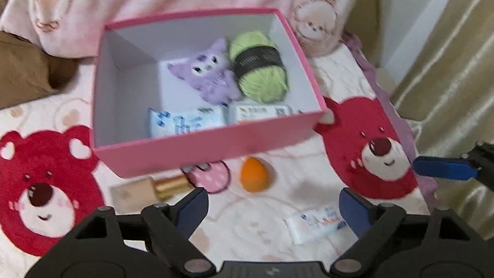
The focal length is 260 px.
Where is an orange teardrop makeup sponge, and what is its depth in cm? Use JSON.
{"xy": [254, 176], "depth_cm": 33.9}
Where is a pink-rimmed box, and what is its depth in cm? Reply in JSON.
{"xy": [134, 80], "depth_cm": 37.7}
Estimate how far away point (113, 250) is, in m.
0.061
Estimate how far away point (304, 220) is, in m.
0.344
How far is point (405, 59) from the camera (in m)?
0.931
